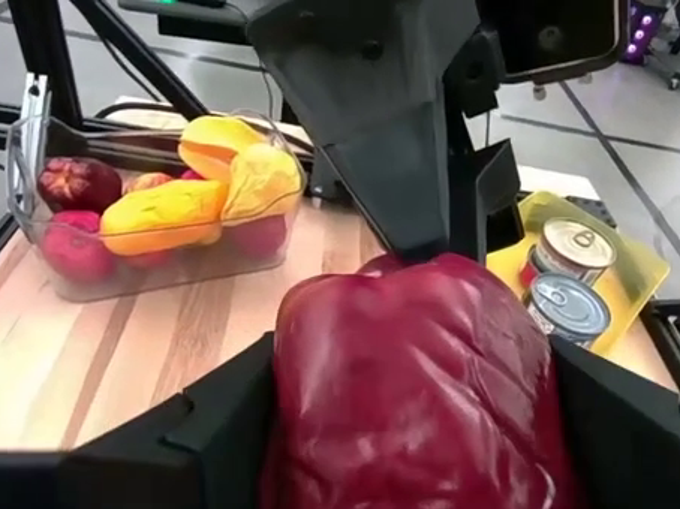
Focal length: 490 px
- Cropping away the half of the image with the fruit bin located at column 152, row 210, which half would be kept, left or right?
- Right.
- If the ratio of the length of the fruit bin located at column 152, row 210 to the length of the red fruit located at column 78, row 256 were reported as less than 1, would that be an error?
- Yes.
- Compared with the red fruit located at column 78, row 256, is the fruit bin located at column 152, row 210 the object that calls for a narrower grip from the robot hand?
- No.
